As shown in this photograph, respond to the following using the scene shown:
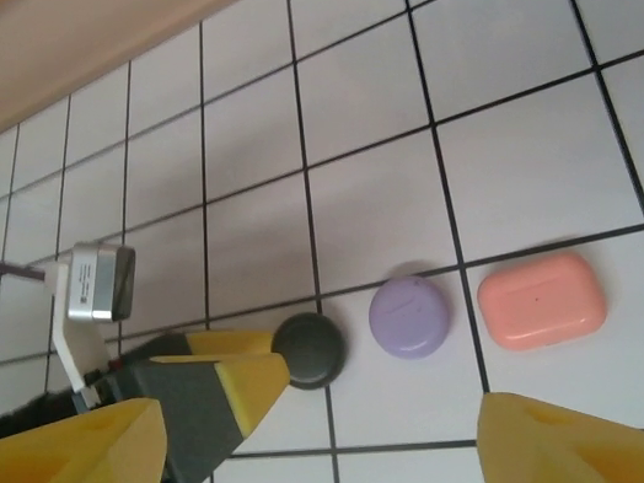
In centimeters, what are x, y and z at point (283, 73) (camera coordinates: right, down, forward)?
(-3.3, -14.2, 40.8)

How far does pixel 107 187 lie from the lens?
48.3cm

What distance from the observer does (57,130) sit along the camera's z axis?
556 mm

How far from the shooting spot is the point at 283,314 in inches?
13.78

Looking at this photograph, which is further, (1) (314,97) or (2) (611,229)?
(1) (314,97)

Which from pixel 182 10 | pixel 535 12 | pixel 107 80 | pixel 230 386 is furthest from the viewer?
pixel 107 80

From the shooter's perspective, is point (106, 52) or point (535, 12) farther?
point (106, 52)

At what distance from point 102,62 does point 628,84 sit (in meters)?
0.516

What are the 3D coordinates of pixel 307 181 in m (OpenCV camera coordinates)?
(-0.011, -0.046, 0.369)

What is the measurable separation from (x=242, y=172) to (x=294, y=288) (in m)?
0.114

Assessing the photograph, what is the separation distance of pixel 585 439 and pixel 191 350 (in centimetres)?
24.1

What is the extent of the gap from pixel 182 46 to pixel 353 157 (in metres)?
0.246

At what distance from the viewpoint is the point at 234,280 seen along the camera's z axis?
0.378 meters

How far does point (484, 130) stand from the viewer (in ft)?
1.025

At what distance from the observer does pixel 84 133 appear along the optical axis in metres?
0.527

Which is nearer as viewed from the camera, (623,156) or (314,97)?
(623,156)

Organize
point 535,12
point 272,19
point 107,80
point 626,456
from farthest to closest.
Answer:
point 107,80
point 272,19
point 535,12
point 626,456

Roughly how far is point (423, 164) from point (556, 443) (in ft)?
0.892

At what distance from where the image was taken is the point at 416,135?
33.5 cm

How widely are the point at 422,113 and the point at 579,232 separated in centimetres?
12.9

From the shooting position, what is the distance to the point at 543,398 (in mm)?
260

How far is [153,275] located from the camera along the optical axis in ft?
1.385

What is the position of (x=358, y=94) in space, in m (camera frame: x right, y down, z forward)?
(0.027, -0.111, 0.367)
